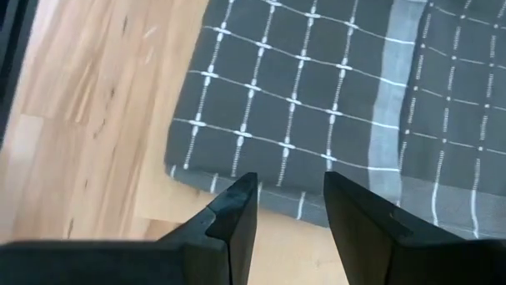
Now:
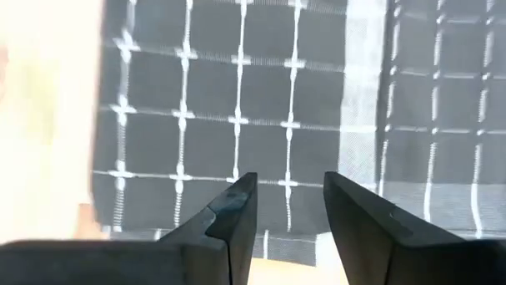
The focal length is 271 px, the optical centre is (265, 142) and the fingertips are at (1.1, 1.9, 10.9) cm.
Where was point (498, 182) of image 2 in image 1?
[492, 192]
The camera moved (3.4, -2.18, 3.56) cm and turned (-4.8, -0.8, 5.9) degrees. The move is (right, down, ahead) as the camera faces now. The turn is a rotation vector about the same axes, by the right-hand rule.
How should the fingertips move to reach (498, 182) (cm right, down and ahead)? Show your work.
Same point in image 1: (492, 192)
Lens distortion: small
Without the rotation = (492, 192) rotated by (4.8, 0.8, -5.9) degrees = (499, 146)
Parallax in y = 146 − 182 = -36 px
Pixels from centre = 146 − 142 = 4 px
Depth = (focal length × move down − pixels from centre × move ahead) / parallax = (271 × (-2.18) − 4 × 3.56) / (-36) = (-590.78 − 14.24) / (-36) = -605.02 / (-36) = 16.8 cm
Right of the camera ≈ 14.6 cm
Down from the camera ≈ 2.5 cm
Offset = (right, down, depth) − fingertips = (14.6, 2.5, 16.8) − (1.1, 1.9, 10.9) = (13.5, 0.6, 5.9) cm
Would the fingertips close on that exact spot? no
